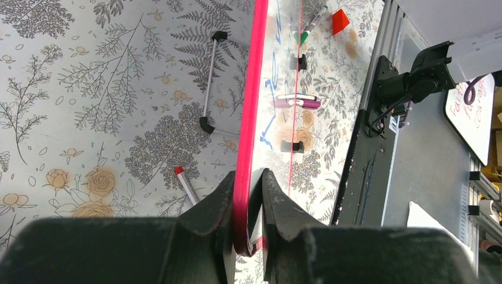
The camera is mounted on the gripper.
(1) With 200 mm more along my pointing direction, would I still be short of the metal rod located at 215,41? Format: JSON
Solution: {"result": true}
(2) Would lining up on the metal rod located at 215,41 mean heading right? Format: JSON
Solution: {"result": false}
(3) So is the marker located at 180,173 left of the fingers, or right of them? Format: JSON
Solution: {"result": "left"}
